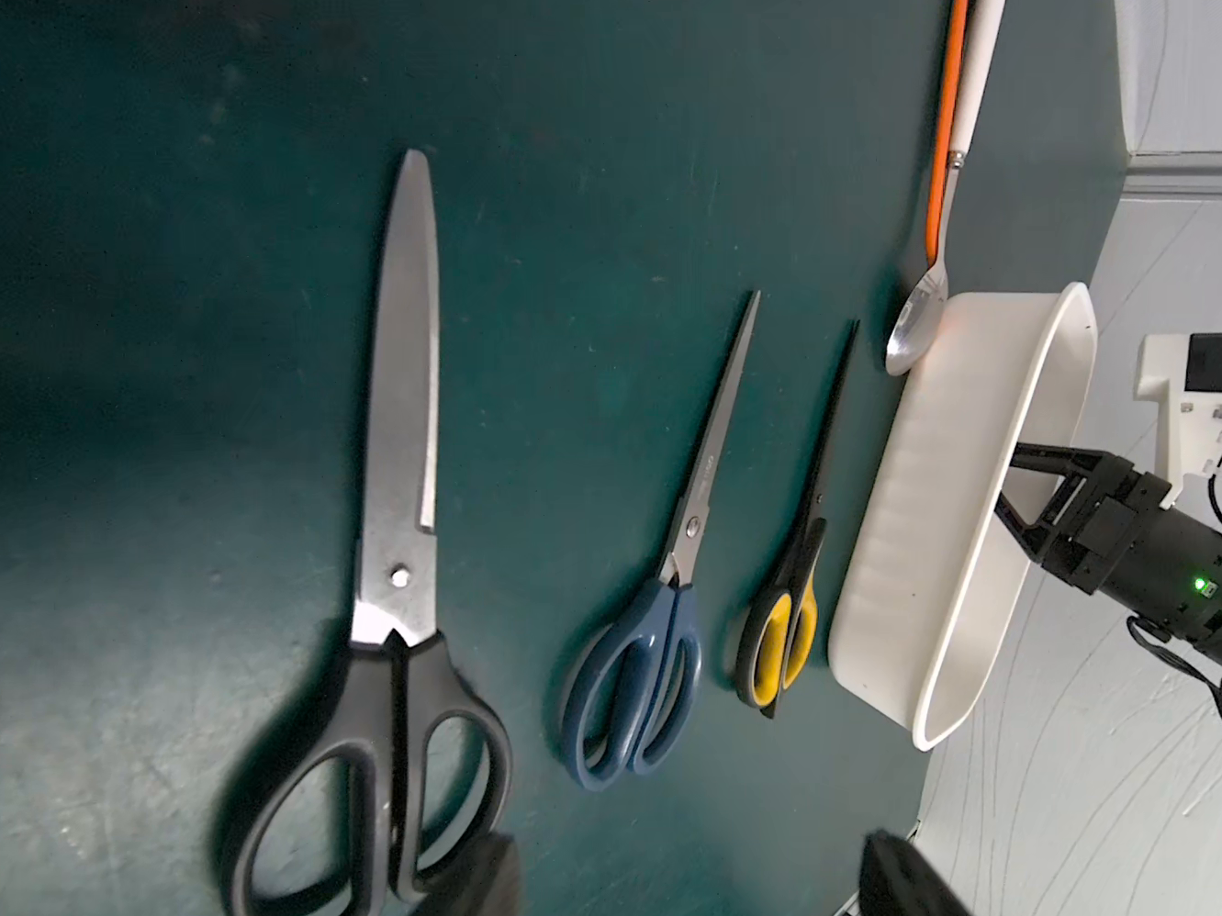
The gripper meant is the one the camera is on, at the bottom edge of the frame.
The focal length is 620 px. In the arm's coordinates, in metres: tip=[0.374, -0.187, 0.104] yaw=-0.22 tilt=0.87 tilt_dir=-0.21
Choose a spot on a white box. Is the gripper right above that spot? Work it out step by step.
White box: pixel (916, 525)
Spot straight below the gripper: (419, 648)
Error right in the picture ≈ 0.242 m
Error up in the picture ≈ -0.053 m (measured parallel to the ground, though from here the point appears above the landing spot)
Picture right, in the arm's axes = (cos(yaw), sin(yaw)) = (cos(-0.22), sin(-0.22)) = (0.976, -0.218)
Picture up, in the arm's axes = (-sin(yaw), cos(yaw)) = (0.218, 0.976)
Move = error right × picture right + error up × picture up = 0.242 × (0.976, -0.218) + (-0.053) × (0.218, 0.976) = (0.225, -0.104) m
Goal = tip + move = (0.374, -0.187) + (0.225, -0.104) = (0.599, -0.291) m
Distance to move = √(0.225² + (-0.104)²) = 0.248 m
Lined up (within 0.02 m)? 0.248 ≥ 0.02, so no
